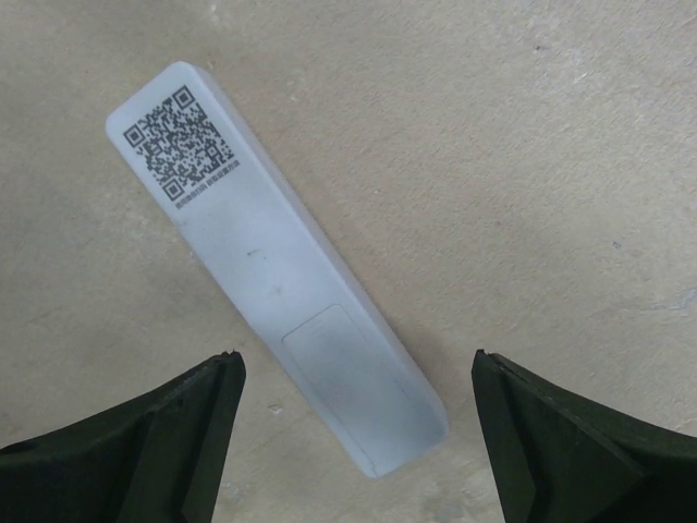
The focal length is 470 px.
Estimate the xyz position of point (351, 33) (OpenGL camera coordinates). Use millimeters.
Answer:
(1, 74, -155)

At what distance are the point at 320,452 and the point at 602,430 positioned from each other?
0.438ft

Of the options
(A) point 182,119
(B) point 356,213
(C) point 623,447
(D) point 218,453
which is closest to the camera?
(C) point 623,447

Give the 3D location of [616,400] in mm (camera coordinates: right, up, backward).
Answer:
(102, -53, -174)

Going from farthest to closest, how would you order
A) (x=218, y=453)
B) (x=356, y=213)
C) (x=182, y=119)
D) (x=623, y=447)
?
(x=356, y=213), (x=182, y=119), (x=218, y=453), (x=623, y=447)

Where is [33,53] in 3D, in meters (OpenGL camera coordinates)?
(-0.107, 0.071, -0.164)

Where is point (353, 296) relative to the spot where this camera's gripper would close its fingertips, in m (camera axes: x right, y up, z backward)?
(-0.001, 0.017, -0.003)

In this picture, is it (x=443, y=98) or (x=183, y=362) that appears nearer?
(x=443, y=98)

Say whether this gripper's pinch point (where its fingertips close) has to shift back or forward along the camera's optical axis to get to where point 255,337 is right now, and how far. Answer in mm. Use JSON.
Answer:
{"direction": "forward", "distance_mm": 32}

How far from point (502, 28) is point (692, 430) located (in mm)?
164

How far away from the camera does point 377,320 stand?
159 millimetres

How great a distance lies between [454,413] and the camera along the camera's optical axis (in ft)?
0.59

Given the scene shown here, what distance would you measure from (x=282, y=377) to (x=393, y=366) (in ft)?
0.16

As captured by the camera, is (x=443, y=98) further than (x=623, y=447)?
Yes

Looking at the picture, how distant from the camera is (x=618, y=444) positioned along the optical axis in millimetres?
67

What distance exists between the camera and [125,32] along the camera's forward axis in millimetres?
160

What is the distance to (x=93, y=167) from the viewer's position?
17.0cm

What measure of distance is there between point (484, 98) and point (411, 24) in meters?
0.03

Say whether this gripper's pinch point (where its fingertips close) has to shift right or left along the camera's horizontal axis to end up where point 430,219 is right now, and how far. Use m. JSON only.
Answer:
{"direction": "right", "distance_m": 0.026}

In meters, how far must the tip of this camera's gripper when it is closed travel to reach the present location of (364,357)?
0.009

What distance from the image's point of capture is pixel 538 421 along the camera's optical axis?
0.09 meters

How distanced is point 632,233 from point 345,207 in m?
0.10

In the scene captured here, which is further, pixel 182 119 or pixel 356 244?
pixel 356 244

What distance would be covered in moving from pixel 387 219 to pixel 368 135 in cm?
2.9

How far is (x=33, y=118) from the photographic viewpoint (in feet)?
0.55

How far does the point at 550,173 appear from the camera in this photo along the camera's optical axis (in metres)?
0.16

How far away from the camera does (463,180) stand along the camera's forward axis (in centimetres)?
16.2
